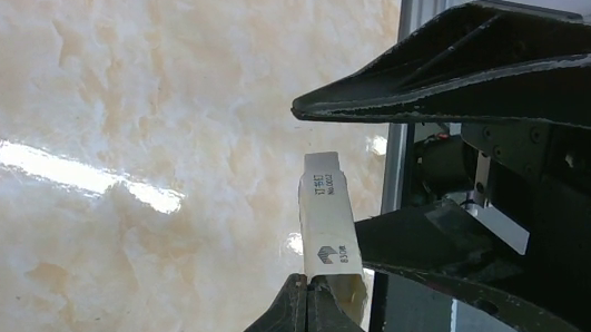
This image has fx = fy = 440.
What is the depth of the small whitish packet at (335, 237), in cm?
13.9
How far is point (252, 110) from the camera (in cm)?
34.8
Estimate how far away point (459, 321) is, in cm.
51.6
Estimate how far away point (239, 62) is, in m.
0.344
